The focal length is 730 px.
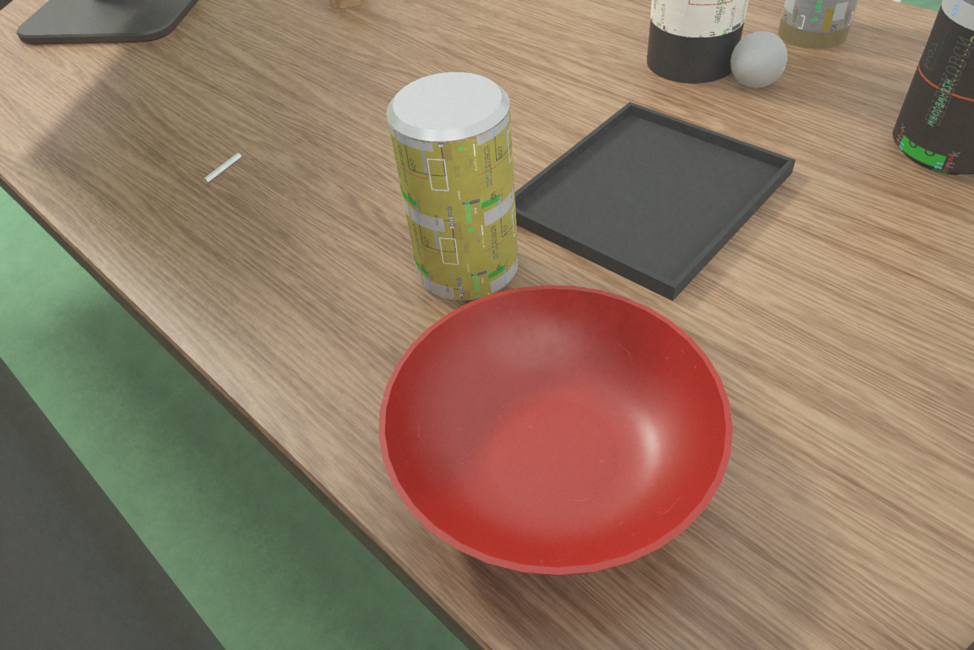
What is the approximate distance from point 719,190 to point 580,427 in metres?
0.224

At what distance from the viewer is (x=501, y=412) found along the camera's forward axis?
39.3 centimetres

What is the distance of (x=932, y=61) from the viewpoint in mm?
476

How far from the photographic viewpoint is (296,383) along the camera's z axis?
422 mm

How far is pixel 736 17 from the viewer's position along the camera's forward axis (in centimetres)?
58.0

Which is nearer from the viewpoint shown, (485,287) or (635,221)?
(485,287)

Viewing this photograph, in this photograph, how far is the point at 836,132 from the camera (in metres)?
0.552

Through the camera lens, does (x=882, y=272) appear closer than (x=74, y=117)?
Yes

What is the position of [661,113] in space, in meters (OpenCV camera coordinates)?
(0.134, -0.163, 0.565)

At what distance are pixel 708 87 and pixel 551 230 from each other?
232mm

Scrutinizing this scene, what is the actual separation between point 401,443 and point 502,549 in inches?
2.76

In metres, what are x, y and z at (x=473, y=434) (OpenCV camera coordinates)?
(-0.007, 0.058, 0.384)

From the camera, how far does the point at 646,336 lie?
38.6 centimetres

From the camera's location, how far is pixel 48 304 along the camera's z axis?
1.479 metres

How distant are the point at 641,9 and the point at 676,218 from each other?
1.056 feet

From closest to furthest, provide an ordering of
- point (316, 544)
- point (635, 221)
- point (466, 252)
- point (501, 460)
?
point (501, 460) → point (466, 252) → point (635, 221) → point (316, 544)

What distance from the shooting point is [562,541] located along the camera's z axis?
0.336 meters
